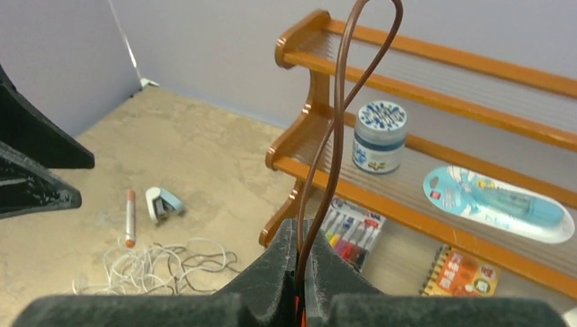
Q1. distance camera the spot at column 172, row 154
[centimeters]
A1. 78.2cm

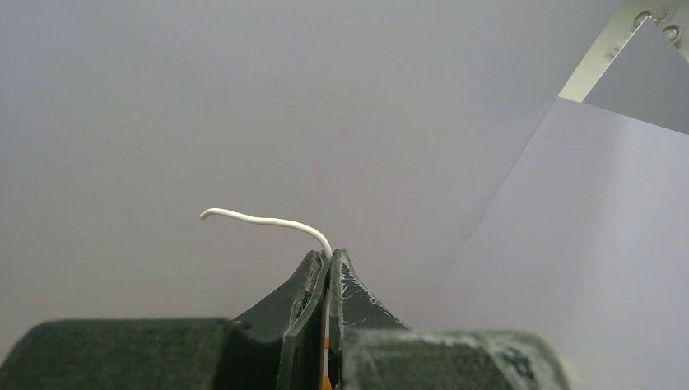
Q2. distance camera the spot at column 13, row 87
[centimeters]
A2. 40.8cm

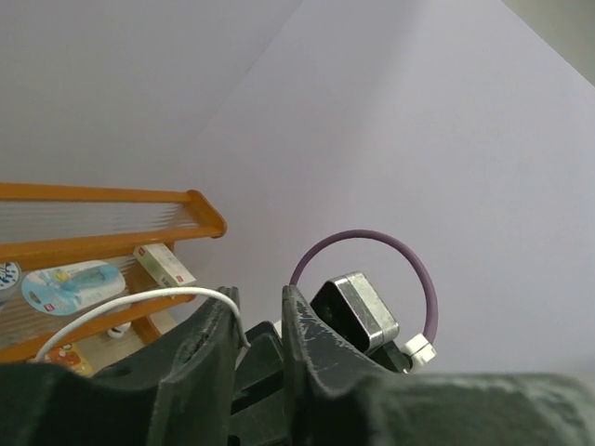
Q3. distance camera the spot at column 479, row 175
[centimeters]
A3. 76.9cm

